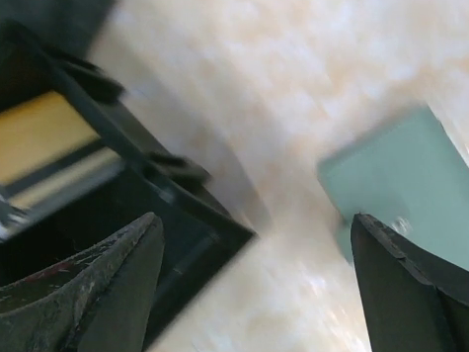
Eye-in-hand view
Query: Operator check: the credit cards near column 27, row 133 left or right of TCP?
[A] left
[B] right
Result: A
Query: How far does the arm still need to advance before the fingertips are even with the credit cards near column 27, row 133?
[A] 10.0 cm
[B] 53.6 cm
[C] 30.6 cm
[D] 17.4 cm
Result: A
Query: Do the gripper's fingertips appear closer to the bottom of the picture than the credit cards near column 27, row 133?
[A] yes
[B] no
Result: A
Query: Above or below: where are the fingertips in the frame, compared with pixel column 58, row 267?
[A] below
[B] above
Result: B
